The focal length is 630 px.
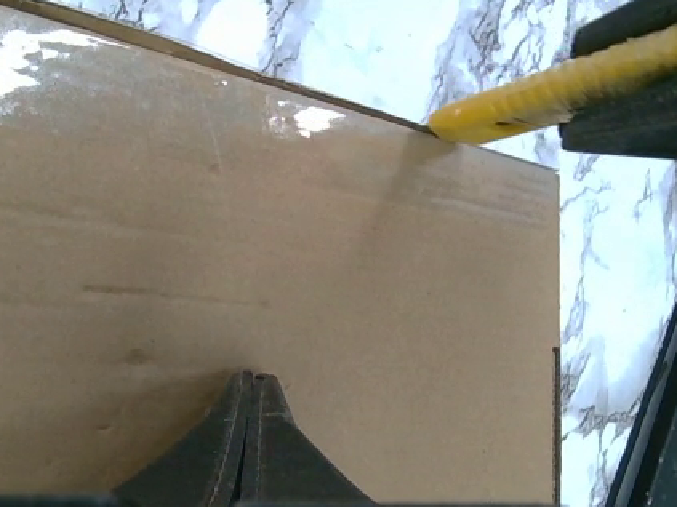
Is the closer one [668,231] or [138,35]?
[138,35]

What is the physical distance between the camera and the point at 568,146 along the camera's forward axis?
15.7 cm

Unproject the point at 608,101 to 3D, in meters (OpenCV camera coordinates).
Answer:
(0.058, -0.032, 0.144)

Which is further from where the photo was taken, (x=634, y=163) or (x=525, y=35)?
(x=634, y=163)

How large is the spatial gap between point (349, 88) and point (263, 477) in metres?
0.20

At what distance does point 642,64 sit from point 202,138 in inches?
3.76

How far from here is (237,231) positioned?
0.15 m

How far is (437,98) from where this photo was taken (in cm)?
29.2

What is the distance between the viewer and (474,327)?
19.5 cm

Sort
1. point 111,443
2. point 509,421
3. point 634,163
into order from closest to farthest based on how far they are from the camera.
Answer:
point 111,443
point 509,421
point 634,163

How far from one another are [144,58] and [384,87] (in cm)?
14.6

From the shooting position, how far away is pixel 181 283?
143 millimetres

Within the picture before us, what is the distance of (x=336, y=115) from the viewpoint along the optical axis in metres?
0.17

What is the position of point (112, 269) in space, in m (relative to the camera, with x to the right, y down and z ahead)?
(-0.050, 0.003, 0.134)

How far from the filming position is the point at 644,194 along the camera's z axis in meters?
0.39

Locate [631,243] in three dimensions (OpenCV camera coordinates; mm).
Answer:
(166, -5, 373)

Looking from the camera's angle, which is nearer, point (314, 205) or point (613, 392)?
point (314, 205)

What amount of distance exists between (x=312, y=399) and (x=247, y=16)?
5.86 inches

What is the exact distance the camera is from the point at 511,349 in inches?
7.99

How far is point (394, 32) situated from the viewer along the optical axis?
28.1cm

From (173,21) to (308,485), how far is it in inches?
7.27

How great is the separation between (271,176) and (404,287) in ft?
0.17

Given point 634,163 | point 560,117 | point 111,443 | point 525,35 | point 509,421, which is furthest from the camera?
point 634,163
